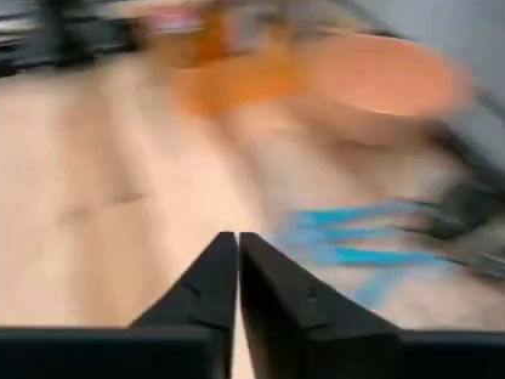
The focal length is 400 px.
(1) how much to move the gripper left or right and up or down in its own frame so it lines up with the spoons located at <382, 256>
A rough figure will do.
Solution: right by 6 inches, down by 5 inches
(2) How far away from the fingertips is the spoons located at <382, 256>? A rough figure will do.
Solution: 11 inches
